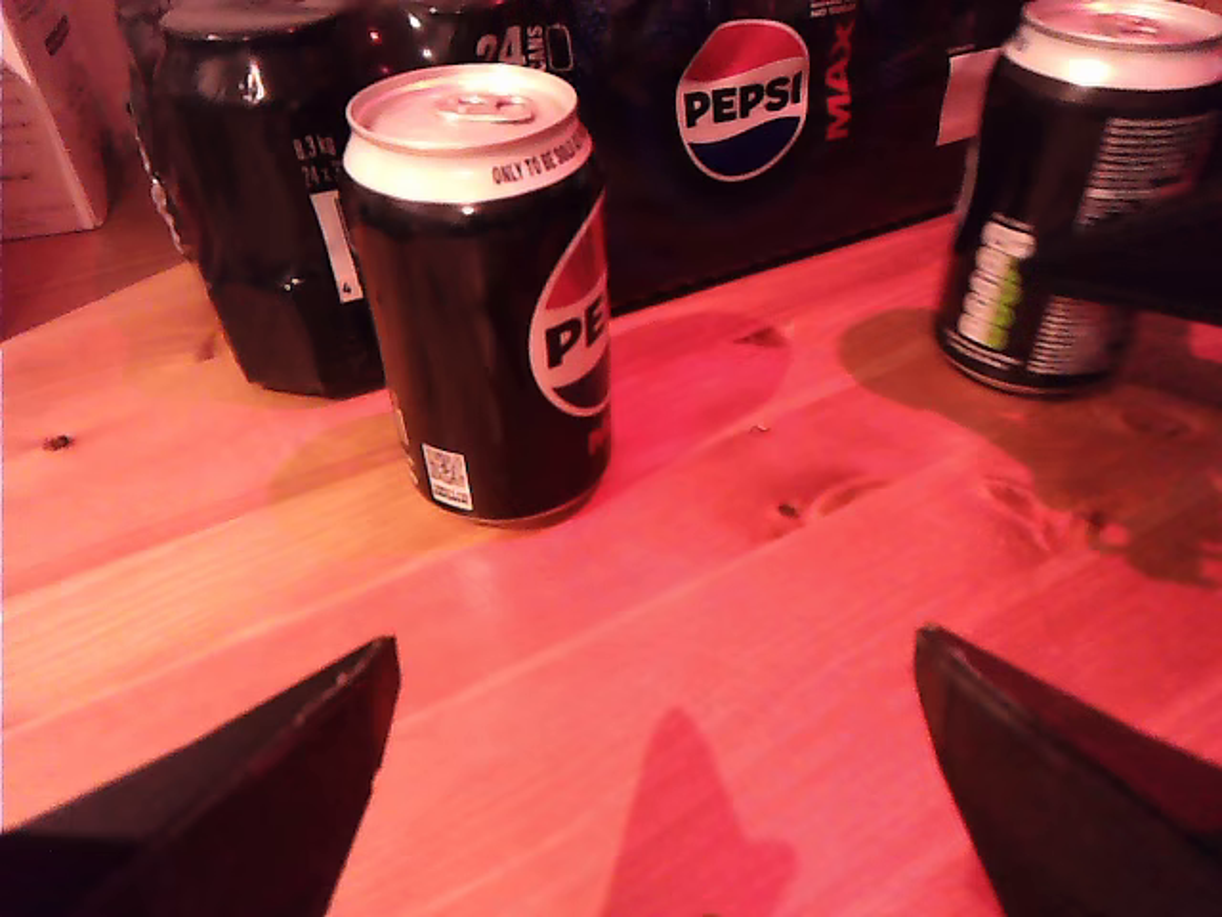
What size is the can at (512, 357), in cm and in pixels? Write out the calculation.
Real span ≈ 12.3 cm
Endpoints: (443, 66), (550, 516)
Span in the image = √((550 − 443)² + (516 − 66)²) = 463 px
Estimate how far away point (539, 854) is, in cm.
18.6
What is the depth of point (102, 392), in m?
0.314
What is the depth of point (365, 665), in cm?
11.9
